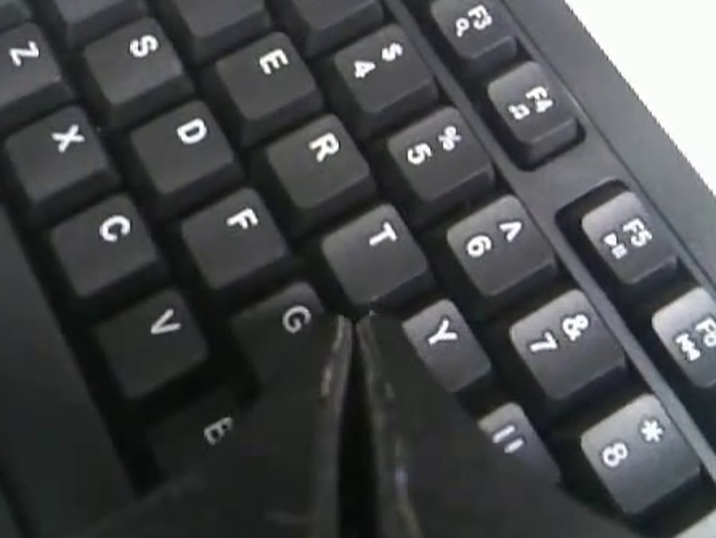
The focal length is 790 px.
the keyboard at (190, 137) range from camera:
0.136 m
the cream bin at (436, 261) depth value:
Not visible
